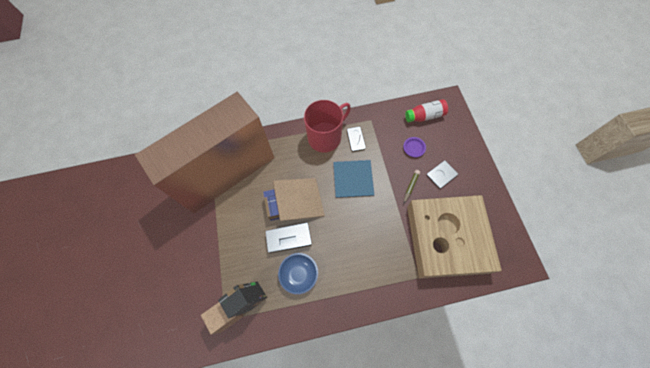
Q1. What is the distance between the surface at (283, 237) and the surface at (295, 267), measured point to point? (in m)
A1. 0.074 metres

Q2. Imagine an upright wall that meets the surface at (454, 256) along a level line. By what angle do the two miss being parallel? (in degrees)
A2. 90 degrees

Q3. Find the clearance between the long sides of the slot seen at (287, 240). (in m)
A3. 0.016 metres

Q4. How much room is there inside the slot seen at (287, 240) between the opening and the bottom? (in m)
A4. 0.019 metres

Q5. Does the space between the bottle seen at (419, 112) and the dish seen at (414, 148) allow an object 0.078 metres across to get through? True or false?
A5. false

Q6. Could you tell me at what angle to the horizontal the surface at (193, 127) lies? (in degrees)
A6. 0 degrees

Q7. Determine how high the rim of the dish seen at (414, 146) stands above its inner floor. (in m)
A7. 0.008 metres

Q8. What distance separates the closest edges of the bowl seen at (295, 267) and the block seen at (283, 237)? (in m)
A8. 0.014 metres

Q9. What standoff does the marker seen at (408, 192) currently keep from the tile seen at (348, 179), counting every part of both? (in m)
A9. 0.071 metres

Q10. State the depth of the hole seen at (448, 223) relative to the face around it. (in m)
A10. 0.023 metres

